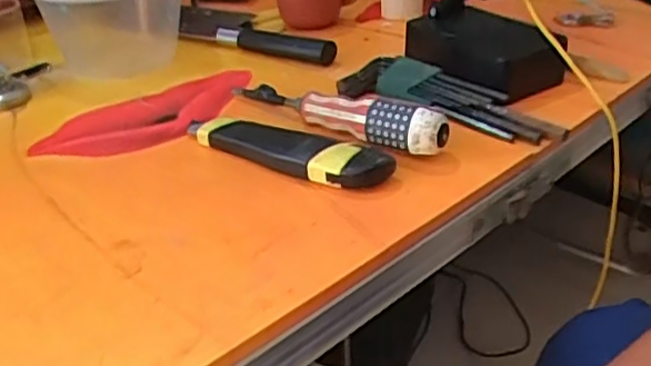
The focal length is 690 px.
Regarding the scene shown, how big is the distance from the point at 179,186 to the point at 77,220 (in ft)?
0.210

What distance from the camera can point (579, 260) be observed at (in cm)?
105.1

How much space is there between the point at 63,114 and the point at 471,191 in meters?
0.326

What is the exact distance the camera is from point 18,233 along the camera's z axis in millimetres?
399

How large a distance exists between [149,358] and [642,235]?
1084mm

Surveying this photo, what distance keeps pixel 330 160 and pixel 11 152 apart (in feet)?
0.750

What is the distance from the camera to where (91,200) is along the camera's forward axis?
42.3 centimetres

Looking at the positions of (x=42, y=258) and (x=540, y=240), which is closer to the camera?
(x=42, y=258)

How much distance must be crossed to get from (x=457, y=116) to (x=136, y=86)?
0.279 m

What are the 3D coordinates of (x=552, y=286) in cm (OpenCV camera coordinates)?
(33.8, 15.4, 102.9)

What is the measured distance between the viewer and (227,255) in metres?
0.381

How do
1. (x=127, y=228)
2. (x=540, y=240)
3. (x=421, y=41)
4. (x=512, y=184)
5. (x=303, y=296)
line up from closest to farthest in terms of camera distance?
(x=303, y=296) < (x=127, y=228) < (x=512, y=184) < (x=421, y=41) < (x=540, y=240)

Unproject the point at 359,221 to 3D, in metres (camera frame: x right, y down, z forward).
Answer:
(0.020, 0.023, 0.401)

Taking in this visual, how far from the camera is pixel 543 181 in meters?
0.485

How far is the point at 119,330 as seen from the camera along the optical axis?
1.074ft

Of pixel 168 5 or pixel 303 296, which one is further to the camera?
pixel 168 5

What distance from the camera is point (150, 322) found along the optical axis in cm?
33.2

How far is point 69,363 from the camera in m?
0.311

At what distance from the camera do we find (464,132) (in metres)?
0.484

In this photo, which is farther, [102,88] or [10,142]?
[102,88]

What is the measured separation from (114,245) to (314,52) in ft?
0.909

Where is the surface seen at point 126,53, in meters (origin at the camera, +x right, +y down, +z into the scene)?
(-0.182, -0.118, 0.633)

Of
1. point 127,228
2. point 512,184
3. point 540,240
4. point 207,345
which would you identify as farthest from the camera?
point 540,240
